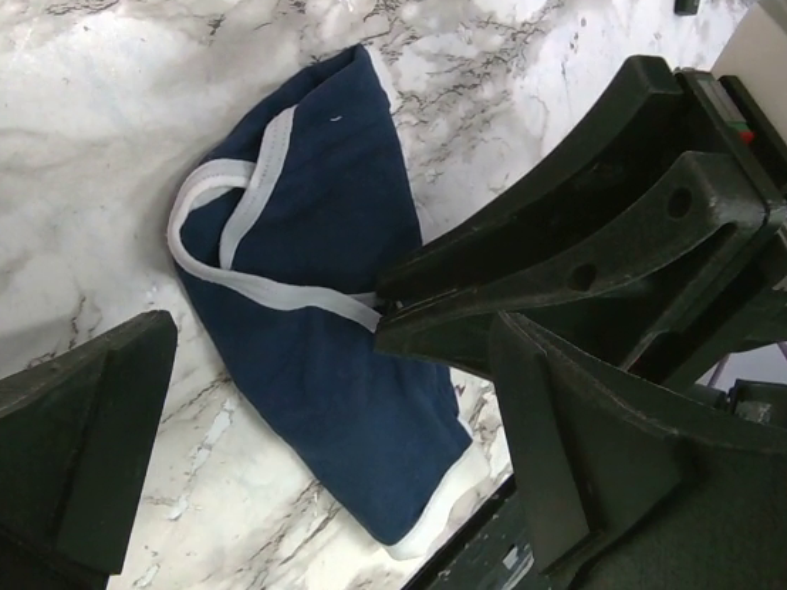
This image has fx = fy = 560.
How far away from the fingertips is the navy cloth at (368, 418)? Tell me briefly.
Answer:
Around 8.9cm, I'd say.
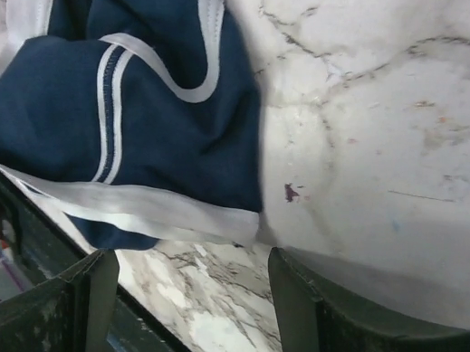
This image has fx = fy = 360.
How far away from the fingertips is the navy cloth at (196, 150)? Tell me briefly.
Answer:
Around 4.4cm, I'd say.
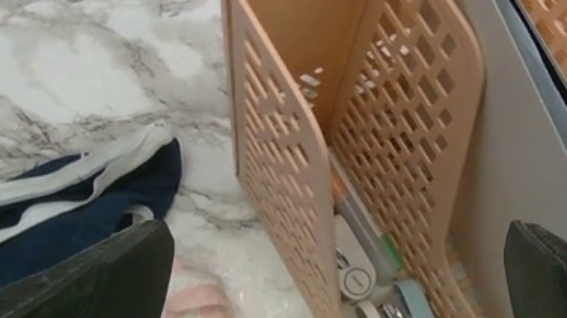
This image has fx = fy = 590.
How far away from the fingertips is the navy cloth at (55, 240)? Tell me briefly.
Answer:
Around 35.3cm, I'd say.
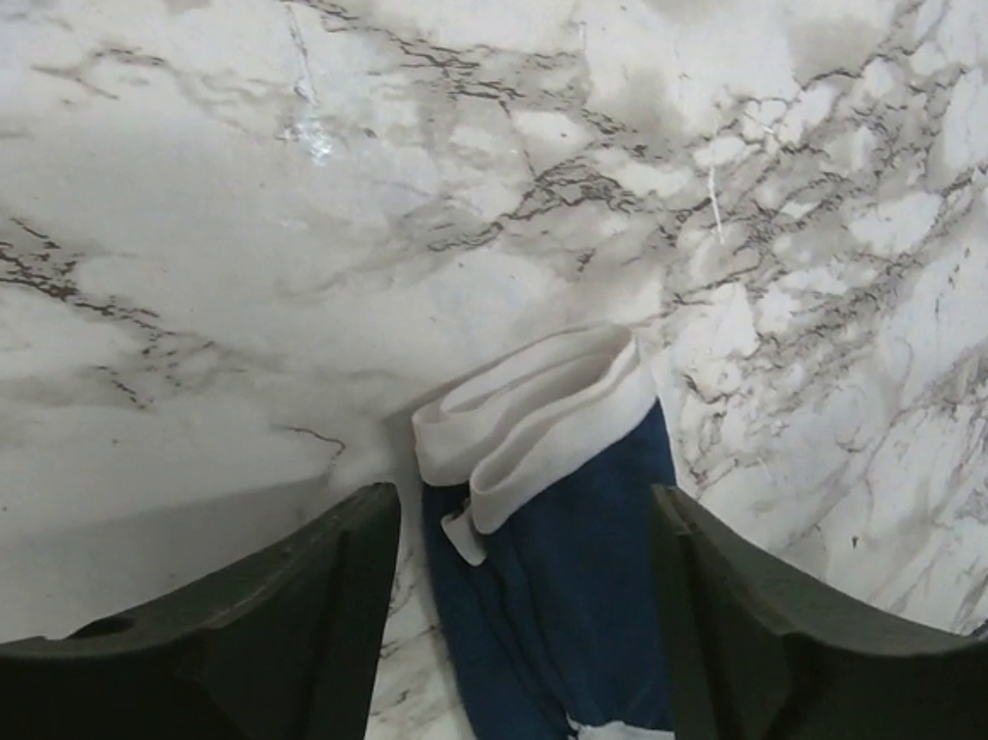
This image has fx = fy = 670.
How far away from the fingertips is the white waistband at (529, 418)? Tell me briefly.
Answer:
Around 2.9cm, I'd say.
